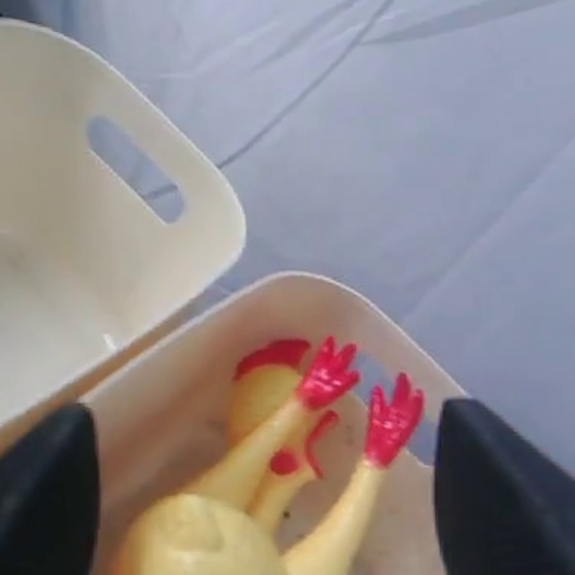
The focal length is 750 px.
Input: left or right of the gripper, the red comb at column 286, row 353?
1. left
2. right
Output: 2.
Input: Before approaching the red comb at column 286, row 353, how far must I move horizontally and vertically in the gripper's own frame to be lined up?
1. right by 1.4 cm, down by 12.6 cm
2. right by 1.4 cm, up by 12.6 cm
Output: 1.
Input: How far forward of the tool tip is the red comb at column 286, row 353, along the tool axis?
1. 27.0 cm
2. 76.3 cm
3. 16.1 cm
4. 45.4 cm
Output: 1.
